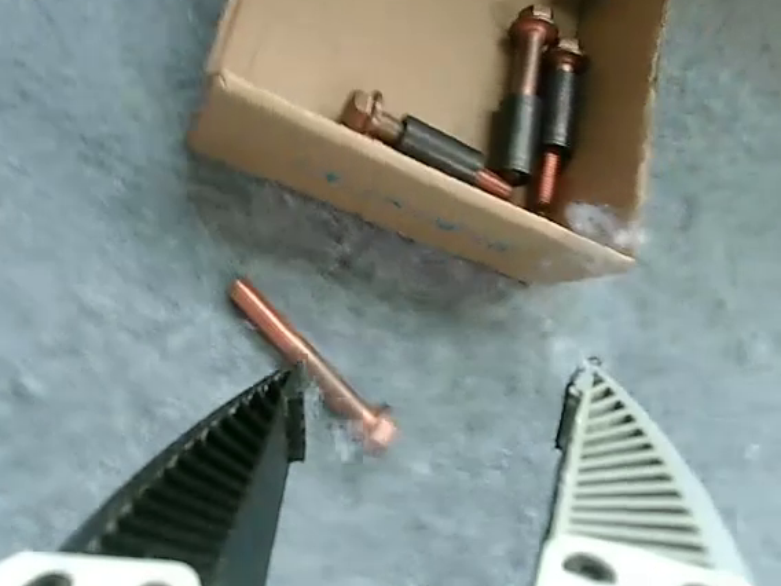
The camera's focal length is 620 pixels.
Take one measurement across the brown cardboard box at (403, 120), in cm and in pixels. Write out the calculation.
Physical size: about 16.5 cm
Endpoints: (194, 120), (651, 120)
Size in the image = 651 - 194 = 457 px
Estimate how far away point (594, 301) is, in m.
0.27
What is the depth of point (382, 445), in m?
0.23
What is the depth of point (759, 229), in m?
0.31
